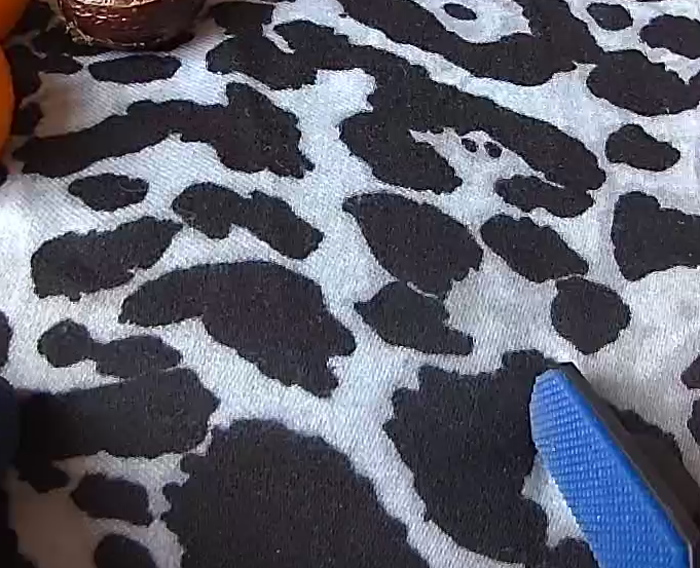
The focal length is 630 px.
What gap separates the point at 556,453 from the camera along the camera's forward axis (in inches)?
4.06

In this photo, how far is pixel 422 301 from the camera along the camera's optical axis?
124 mm

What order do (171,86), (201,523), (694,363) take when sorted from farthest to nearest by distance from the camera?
(171,86) → (694,363) → (201,523)

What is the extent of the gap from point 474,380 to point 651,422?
0.126 ft

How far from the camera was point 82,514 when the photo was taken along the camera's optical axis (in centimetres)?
9.9

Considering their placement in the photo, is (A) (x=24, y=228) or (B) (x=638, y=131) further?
(B) (x=638, y=131)

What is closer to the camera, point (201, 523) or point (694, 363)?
point (201, 523)

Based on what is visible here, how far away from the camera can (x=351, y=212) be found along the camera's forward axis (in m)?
0.131

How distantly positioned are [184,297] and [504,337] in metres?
0.063

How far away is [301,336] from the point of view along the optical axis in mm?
118

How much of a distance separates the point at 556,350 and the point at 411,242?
0.121 feet

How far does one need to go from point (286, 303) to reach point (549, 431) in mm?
55

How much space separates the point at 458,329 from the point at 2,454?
0.087 metres

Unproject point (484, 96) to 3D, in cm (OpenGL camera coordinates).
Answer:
(3.4, 4.6, -15.0)

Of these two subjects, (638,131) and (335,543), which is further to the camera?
(638,131)

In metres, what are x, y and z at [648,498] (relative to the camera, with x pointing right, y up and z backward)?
(0.040, -0.030, -0.075)

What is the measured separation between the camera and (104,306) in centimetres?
11.8

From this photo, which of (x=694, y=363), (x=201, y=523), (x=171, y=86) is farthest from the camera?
(x=171, y=86)

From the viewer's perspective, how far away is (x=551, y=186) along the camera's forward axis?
0.139 m

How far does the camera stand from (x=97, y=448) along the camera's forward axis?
105mm

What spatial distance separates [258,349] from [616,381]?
0.071 m

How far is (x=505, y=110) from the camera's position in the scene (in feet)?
0.488

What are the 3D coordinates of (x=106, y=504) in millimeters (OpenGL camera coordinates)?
(-41, -40, -100)
